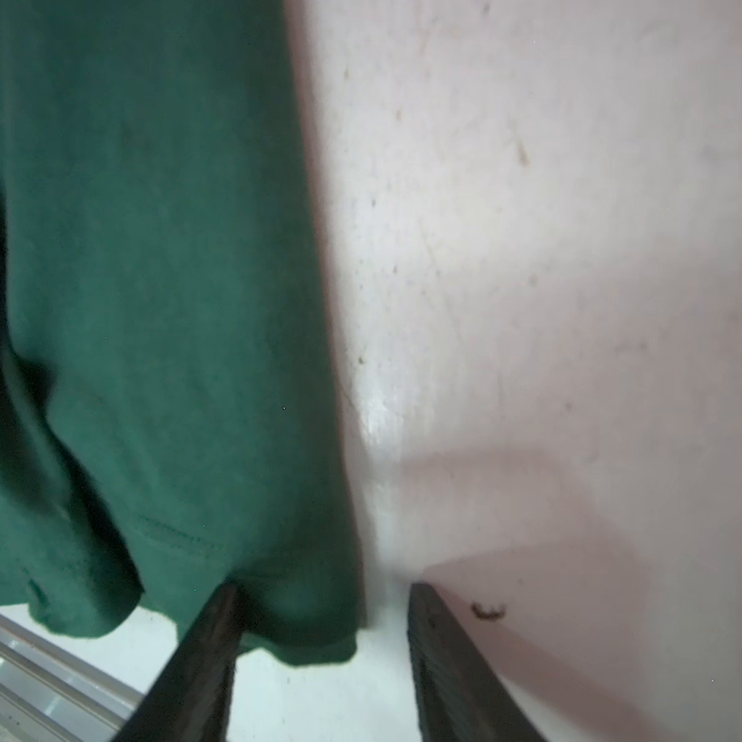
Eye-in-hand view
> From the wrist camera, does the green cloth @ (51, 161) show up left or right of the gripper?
Left!
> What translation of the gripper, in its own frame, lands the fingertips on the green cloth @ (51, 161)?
Left by 59 millimetres / up by 85 millimetres / forward by 43 millimetres
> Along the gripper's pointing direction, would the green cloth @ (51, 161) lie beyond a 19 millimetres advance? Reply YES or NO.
YES
